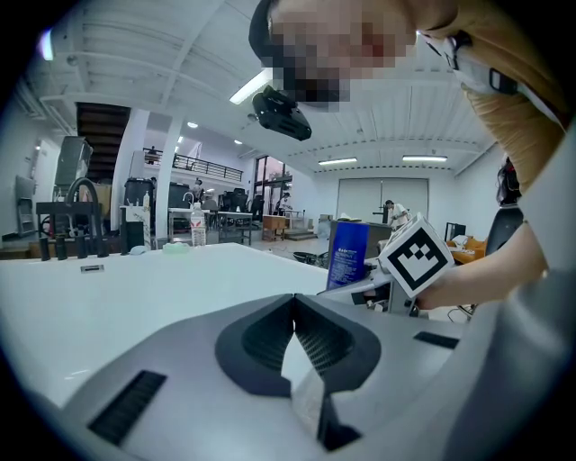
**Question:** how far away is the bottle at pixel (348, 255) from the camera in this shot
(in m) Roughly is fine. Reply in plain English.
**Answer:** The camera is 0.2 m from the bottle at pixel (348, 255).

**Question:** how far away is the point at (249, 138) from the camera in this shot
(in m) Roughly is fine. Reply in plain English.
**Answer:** The camera is 3.2 m from the point at (249, 138).

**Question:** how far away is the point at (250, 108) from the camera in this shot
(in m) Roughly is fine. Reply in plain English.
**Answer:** The camera is 2.2 m from the point at (250, 108).

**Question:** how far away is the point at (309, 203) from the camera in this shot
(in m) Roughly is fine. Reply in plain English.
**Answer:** The camera is 5.6 m from the point at (309, 203).

